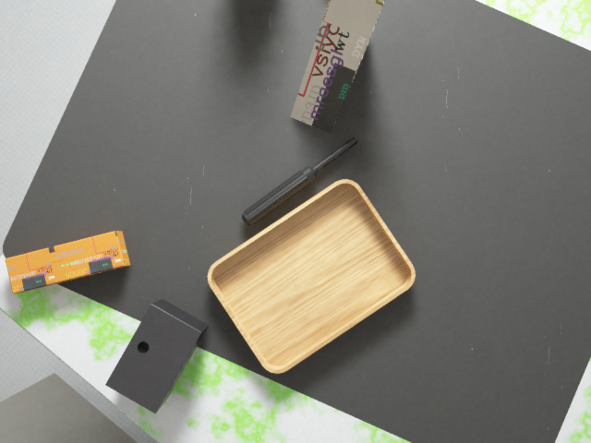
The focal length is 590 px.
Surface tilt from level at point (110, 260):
0 deg
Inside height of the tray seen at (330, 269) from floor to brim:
0.6 inches
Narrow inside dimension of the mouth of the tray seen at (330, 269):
4.3 inches
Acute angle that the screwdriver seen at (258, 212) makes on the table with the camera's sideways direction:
36 deg
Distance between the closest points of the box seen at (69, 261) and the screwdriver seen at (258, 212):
4.3 inches
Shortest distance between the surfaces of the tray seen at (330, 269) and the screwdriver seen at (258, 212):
0.4 inches
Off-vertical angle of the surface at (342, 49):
41 deg
